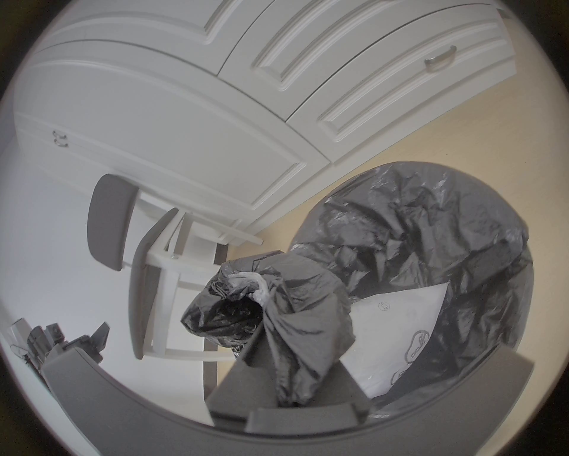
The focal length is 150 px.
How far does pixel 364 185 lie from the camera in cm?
13.5

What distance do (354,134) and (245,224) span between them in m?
0.584

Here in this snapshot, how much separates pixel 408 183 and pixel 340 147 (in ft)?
1.078

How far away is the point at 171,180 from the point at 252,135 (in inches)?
13.66

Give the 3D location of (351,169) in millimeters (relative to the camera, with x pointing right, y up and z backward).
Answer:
(214, 189, -449)

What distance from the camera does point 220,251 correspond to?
1.130 m

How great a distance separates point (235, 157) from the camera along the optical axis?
0.404m

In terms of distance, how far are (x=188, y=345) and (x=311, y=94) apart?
128.4cm

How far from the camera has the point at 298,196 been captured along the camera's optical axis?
57.2 cm

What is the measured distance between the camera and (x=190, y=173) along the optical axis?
44.2 cm

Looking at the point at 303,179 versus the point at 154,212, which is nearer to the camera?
the point at 303,179

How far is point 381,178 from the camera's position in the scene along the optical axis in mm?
122

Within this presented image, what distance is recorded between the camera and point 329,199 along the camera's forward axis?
0.533 feet

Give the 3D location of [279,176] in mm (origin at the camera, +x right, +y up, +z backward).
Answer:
(-17, 166, -475)

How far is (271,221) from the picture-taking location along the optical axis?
0.727 meters

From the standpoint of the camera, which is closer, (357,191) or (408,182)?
(408,182)

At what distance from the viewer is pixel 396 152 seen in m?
0.347

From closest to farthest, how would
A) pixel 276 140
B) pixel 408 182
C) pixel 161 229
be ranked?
pixel 408 182, pixel 161 229, pixel 276 140

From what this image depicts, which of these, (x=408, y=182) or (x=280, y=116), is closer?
(x=408, y=182)

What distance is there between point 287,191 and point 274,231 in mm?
237

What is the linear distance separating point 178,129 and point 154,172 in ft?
0.722

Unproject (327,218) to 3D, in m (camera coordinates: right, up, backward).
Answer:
(0.046, 0.011, -0.165)

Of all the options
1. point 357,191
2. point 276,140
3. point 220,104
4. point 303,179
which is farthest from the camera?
point 303,179
